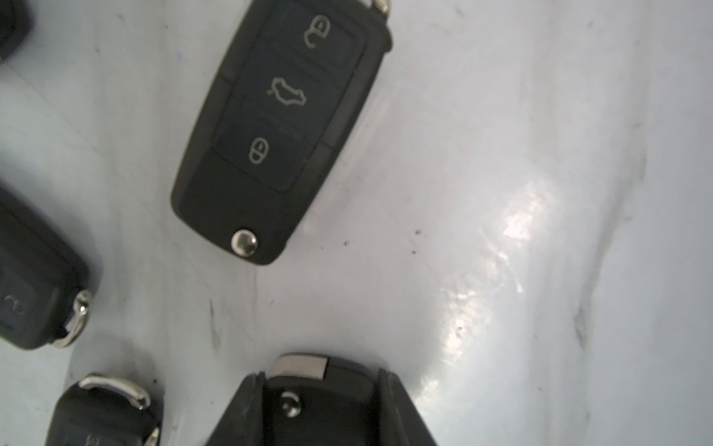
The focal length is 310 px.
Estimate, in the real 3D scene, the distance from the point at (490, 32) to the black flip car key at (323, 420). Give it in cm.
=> 9.7 centimeters
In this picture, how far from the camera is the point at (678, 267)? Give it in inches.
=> 3.5 inches
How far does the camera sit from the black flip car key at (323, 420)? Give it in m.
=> 0.080 meters
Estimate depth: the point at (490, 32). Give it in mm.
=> 77 millimeters
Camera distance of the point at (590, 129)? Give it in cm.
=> 8.1 centimeters
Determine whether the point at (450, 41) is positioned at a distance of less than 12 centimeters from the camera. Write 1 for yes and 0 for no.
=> 1
